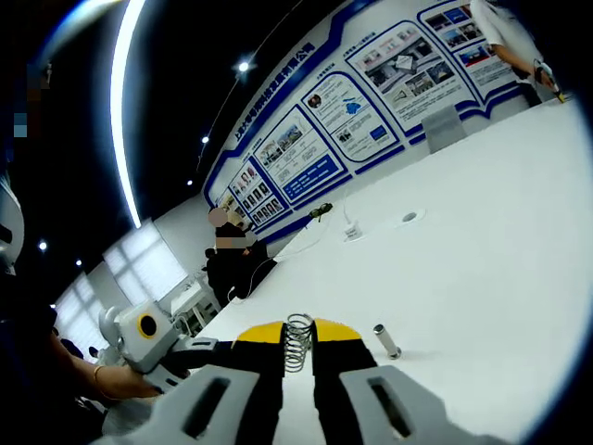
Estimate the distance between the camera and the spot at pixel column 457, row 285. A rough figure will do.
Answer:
approx. 19 centimeters
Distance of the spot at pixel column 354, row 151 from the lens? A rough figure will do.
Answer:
approx. 210 centimeters
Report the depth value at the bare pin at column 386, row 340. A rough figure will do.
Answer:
approx. 16 centimeters
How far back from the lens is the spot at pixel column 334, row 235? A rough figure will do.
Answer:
approx. 69 centimeters
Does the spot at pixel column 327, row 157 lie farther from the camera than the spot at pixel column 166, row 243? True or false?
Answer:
false
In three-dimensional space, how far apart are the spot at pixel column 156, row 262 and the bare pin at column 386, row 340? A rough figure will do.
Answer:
approx. 487 centimeters
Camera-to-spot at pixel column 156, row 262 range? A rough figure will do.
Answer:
approx. 357 centimeters
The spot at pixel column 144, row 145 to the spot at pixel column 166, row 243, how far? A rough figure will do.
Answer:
approx. 250 centimeters
